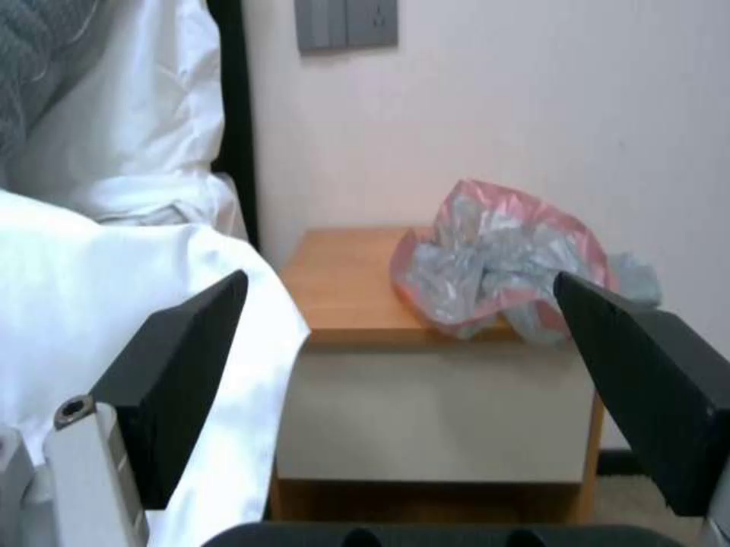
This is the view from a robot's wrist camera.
Question: Estimate the true distance between the spot at <272, 256> and the spot at <408, 178>.
1. 280 mm
2. 399 mm
Answer: 1

Question: Camera-wise, the spot at <439, 315> or the spot at <377, 158>, which is closer?
1. the spot at <439, 315>
2. the spot at <377, 158>
Answer: 1

Question: distance from camera to the spot at <566, 257>?
1. 384 mm
2. 777 mm
Answer: 1

Question: Tell me which of the spot at <260, 420> and the spot at <664, 126> sits nearer to the lens.
1. the spot at <664, 126>
2. the spot at <260, 420>
Answer: 2

Question: What depth would a depth sensor at the camera report for the spot at <408, 178>?
1. 170 mm
2. 338 mm
3. 671 mm
Answer: 3

Question: Report the depth value at the spot at <272, 256>.
1. 717 mm
2. 1423 mm
3. 2827 mm
Answer: 1

Question: Report the point-to-point distance between the spot at <439, 315> and the spot at <664, 126>.
1. 1170 mm
2. 565 mm
Answer: 2

